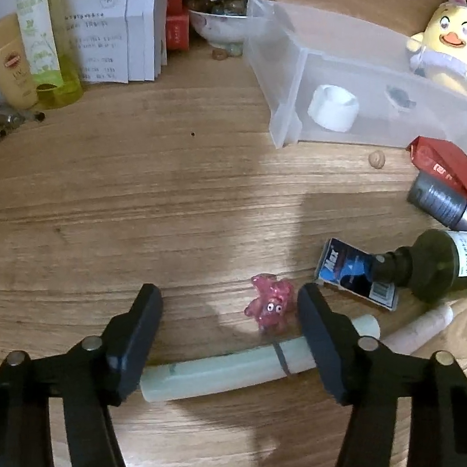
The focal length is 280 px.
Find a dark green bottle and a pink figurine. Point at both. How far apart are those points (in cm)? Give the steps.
Dark green bottle: pixel (443, 264), depth: about 10.8 cm
Pink figurine: pixel (268, 309), depth: about 12.6 cm
Difference across the image: about 9.2 cm
Depth difference = 12.6 - 10.8 = 1.8 cm
Straight-line distance = sqrt(difference across the image^2 + depth difference^2) = sqrt(9.2^2 + 1.8^2) = 9.4 cm
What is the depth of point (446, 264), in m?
0.106
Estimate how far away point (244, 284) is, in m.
0.135
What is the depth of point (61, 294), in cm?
12.1
